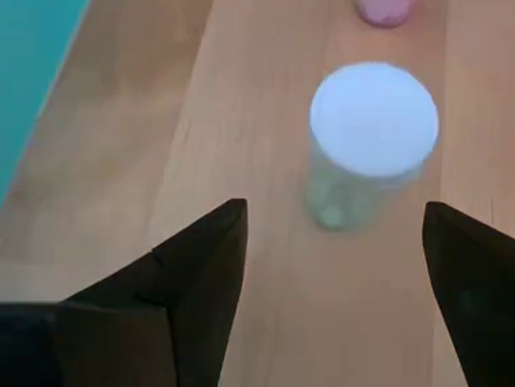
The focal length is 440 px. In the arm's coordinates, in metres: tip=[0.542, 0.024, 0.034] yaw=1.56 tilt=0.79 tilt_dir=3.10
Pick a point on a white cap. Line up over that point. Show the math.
White cap: at (372, 118)
Going straight down, the gripper lands at: (338, 224)
Error right in the picture ≈ 0.005 m
Error up in the picture ≈ 0.014 m
Picture right, in the arm's axes = (cos(yaw), sin(yaw)) = (cos(1.56), sin(1.56)) = (0.011, 1.000)
Picture up, in the arm's axes = (-sin(yaw), cos(yaw)) = (-1.000, 0.011)
Move = error right × picture right + error up × picture up = 0.005 × (0.011, 1.000) + 0.014 × (-1.000, 0.011) = (-0.014, 0.005) m
New position = tip + move = (0.542, 0.024) + (-0.014, 0.005) = (0.528, 0.029) m
Length of the move = √((-0.014)² + 0.005²) = 0.015 m
Lined up before moving (within 0.02 m)? 0.015 < 0.02, so yes
